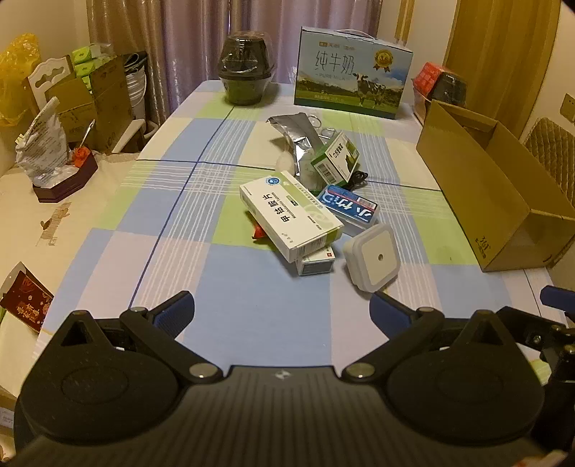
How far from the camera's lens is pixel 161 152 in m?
0.44

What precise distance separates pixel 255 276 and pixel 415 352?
0.767 feet

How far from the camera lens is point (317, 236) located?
0.871 ft

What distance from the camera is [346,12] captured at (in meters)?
1.07

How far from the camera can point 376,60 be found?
1.633 feet

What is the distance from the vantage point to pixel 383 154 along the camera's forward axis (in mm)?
488

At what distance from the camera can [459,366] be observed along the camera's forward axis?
54 millimetres

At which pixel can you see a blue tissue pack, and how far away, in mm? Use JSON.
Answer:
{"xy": [349, 207], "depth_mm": 320}

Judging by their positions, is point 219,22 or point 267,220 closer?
point 267,220

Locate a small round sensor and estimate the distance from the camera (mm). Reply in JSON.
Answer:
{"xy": [380, 257], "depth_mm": 267}

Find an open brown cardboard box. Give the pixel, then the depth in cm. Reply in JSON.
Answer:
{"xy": [496, 194], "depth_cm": 28.4}

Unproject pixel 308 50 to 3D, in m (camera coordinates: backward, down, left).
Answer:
(-0.508, -0.409, -0.052)

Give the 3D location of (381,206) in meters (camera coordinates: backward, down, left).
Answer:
(-0.384, -0.039, -0.143)

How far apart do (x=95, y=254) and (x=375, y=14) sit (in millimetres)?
1592

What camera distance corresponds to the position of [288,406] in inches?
1.96

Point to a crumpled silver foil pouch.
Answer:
[298, 138]

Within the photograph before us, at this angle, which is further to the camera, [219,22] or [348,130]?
[219,22]

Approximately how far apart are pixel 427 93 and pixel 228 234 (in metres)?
0.51

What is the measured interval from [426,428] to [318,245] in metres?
0.24

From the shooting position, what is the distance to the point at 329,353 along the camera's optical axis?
0.773 ft
